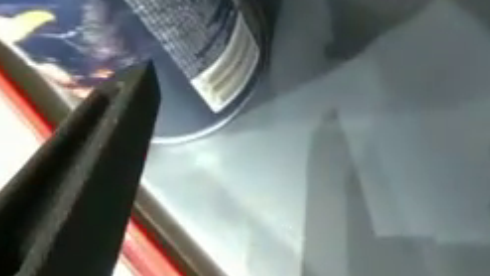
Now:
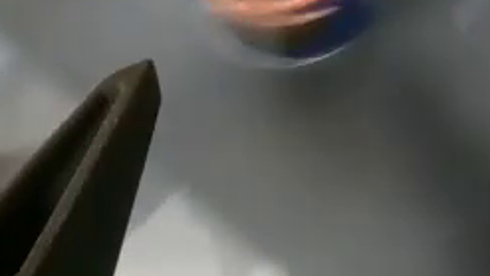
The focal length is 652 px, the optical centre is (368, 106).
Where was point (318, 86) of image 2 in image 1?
out of view
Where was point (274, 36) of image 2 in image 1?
out of view
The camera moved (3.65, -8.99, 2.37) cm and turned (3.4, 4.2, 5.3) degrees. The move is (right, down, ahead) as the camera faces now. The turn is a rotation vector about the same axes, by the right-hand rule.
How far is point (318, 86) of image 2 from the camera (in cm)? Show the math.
In image 1: out of view, so can't triangulate
Depth by eye ~ 24.1 cm
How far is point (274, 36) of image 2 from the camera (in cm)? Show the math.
In image 1: out of view, so can't triangulate
Depth by eye ~ 22.0 cm
